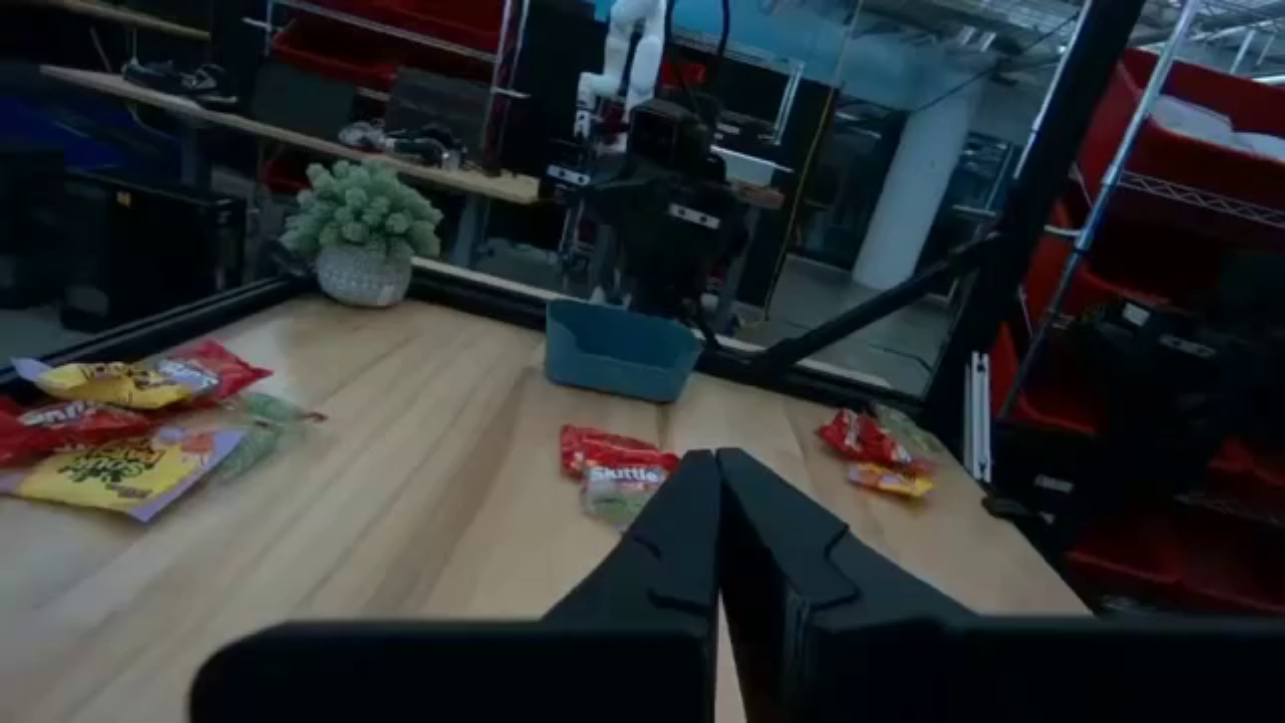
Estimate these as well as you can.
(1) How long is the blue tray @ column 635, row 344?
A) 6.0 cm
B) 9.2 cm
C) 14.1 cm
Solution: C
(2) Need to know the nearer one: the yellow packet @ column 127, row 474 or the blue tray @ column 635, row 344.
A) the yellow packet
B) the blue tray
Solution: A
